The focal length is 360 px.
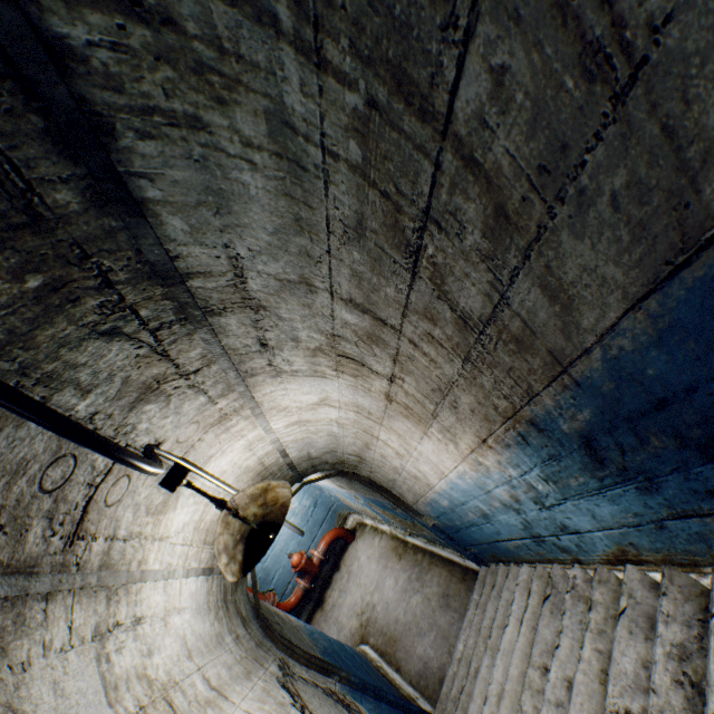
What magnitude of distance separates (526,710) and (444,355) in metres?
2.83

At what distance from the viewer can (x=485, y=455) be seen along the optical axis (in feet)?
6.42

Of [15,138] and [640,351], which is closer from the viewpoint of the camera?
[15,138]

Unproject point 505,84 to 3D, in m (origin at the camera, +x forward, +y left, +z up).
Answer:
(0.64, -0.27, 0.49)

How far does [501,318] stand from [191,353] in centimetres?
104

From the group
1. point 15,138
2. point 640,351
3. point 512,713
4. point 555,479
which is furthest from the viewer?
point 512,713

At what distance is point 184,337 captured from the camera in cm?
118

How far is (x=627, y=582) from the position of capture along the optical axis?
2.11 m

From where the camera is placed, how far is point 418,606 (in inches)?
199

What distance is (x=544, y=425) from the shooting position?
56.8 inches

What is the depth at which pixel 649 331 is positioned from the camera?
2.92 feet

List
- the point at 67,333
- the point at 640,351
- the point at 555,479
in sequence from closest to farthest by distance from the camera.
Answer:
the point at 67,333 < the point at 640,351 < the point at 555,479

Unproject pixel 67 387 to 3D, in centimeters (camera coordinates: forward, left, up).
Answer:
(95, 77, -8)

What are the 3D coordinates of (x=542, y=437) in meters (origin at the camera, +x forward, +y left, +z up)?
(1.52, -0.79, -0.35)

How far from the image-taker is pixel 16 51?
21.0 inches

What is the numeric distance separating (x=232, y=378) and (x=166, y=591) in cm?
116

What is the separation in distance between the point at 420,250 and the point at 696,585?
2.21 m

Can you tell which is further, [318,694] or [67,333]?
[318,694]

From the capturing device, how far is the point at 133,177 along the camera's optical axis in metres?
0.76

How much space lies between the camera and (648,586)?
6.66 ft

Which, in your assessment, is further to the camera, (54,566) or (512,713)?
(512,713)

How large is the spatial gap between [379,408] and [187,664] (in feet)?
5.30

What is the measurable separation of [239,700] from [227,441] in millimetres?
1476
